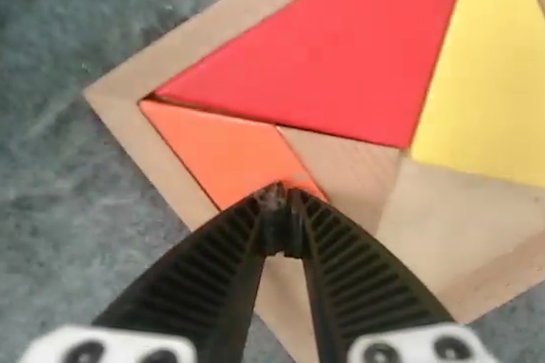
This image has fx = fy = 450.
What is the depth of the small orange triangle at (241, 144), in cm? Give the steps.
Actual size ≈ 2.4 cm
Edge pixels: (196, 180), (267, 124)
Size in the image = sqrt((267 - 196)^2 + (180 - 124)^2) = 90 px
Depth = focal length * actual size / size in the image = 450 * 2.4 / 90 = 12.0 cm
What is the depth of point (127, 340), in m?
0.07
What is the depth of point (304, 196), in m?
0.12
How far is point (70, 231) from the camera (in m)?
0.13
